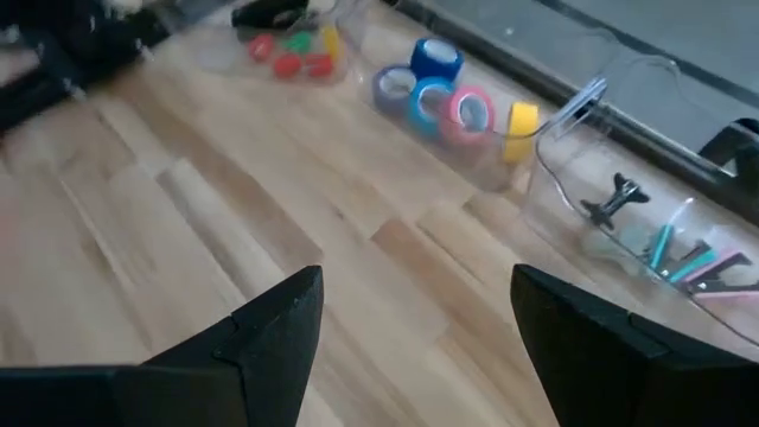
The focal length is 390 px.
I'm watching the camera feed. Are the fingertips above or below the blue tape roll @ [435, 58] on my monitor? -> Below.
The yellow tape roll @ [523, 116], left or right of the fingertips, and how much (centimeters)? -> Right by 13 cm.
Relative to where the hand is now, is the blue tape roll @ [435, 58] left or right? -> Right.
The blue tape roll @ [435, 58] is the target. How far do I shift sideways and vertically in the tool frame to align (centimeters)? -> Right by 5 cm / up by 7 cm.
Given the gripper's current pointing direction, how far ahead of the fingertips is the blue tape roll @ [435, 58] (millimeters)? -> 395 mm.
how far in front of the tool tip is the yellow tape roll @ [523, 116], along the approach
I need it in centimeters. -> 30 cm.
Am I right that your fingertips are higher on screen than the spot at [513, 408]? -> Yes.
